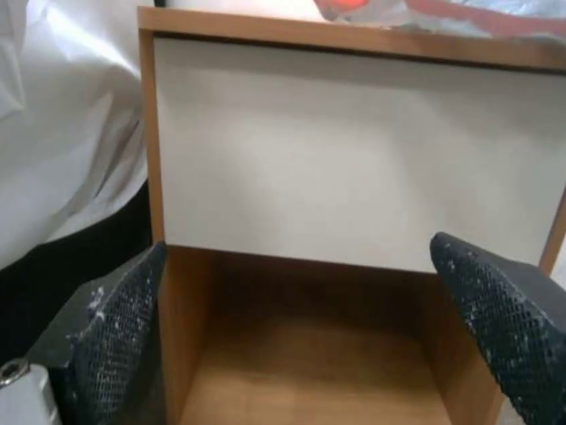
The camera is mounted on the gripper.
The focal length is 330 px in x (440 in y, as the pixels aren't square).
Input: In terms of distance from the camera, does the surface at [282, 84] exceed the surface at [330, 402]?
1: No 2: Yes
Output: 1: No
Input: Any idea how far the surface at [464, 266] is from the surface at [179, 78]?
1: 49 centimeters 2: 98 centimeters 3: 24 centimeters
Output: 3: 24 centimeters
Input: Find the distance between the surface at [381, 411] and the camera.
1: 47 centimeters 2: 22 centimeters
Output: 1: 47 centimeters
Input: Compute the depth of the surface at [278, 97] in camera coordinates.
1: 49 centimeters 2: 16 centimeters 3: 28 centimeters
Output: 3: 28 centimeters
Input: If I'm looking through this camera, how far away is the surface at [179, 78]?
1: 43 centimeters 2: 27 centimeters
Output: 2: 27 centimeters
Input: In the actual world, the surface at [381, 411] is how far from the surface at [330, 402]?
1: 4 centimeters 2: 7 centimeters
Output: 2: 7 centimeters
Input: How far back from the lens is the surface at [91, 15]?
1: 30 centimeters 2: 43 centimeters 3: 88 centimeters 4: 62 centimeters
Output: 1: 30 centimeters
